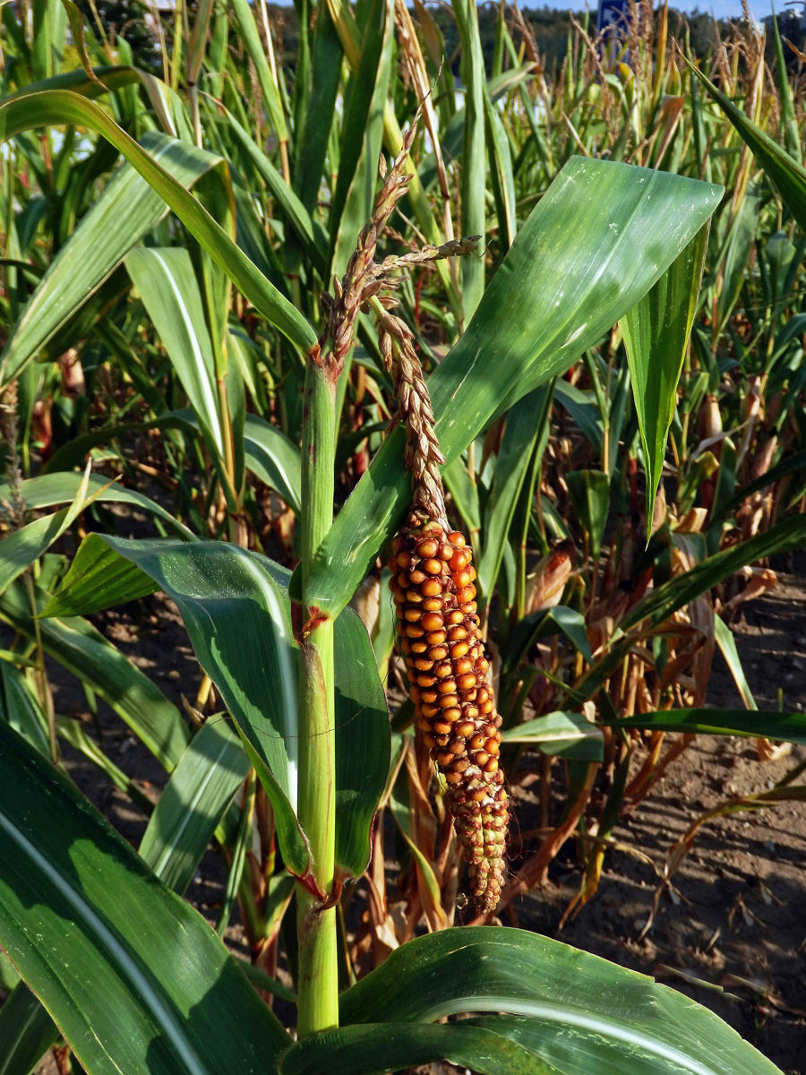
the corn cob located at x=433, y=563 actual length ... 29.3 cm
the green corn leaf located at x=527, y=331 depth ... 45.0 cm
